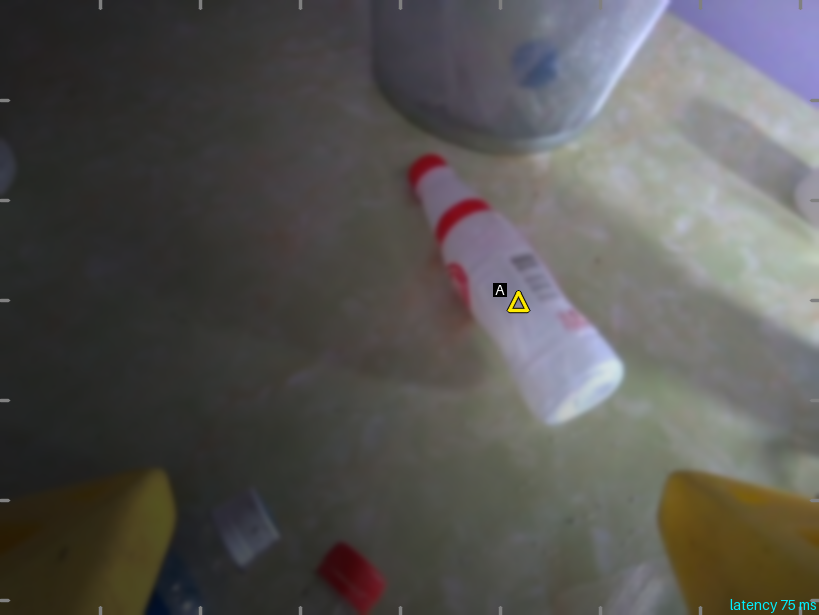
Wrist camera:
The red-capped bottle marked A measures 5.0 centimetres across.
